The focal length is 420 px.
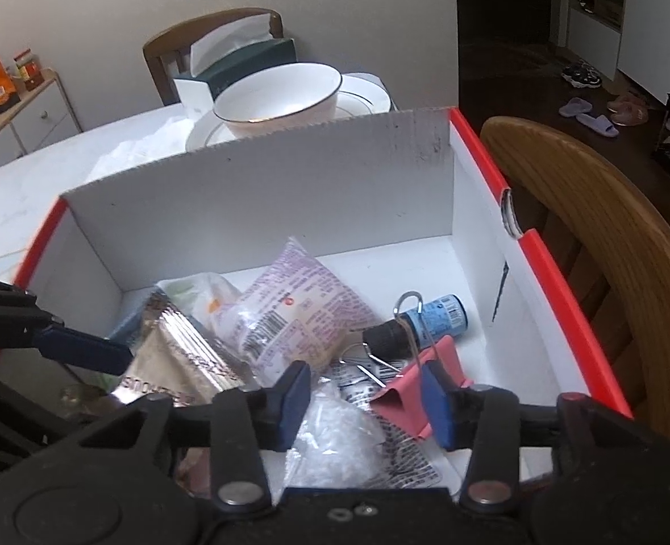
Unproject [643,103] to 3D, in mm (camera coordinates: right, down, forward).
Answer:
(1626, -912, 1691)

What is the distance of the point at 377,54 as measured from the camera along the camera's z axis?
1156mm

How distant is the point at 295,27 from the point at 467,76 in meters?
1.458

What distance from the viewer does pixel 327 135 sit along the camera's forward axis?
251 mm

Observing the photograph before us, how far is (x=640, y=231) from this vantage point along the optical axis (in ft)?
0.847

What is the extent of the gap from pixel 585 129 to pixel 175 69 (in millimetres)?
1784

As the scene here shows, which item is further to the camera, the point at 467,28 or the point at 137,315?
the point at 467,28

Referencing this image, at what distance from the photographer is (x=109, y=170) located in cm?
49.4

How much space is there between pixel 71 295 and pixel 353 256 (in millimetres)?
209

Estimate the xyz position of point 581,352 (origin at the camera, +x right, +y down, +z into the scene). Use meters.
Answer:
(0.083, 0.028, 0.125)

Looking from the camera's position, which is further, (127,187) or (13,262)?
(13,262)

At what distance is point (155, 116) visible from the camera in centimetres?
58.9

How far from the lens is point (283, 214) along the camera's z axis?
0.291 meters

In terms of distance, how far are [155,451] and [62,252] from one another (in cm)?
24.6

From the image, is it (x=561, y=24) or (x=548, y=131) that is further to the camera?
(x=561, y=24)

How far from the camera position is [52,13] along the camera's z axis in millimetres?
932

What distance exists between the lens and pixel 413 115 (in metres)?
0.243
